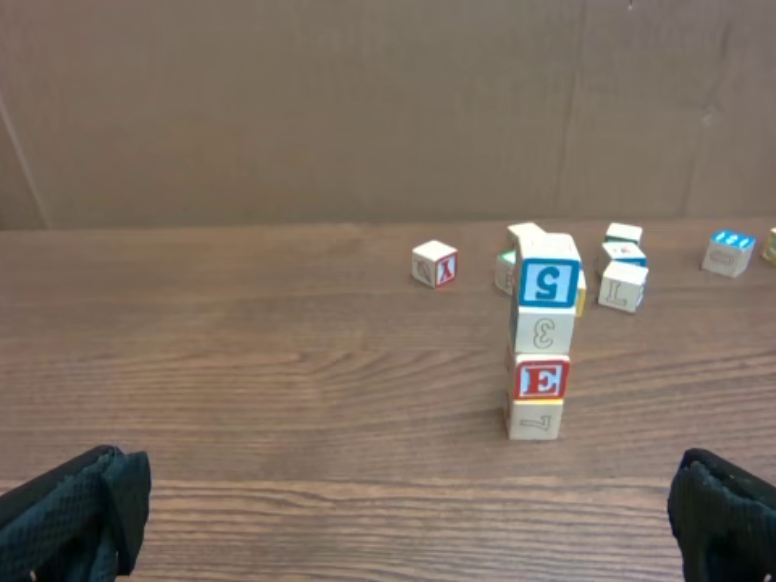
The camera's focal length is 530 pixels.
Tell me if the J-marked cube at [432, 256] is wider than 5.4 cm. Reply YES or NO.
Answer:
NO
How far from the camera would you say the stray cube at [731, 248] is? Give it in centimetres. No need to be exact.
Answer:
47 cm
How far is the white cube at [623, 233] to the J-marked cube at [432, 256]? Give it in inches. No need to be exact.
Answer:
7 in
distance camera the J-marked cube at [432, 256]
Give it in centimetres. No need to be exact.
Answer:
47 cm
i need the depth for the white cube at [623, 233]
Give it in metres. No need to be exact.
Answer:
0.50 m
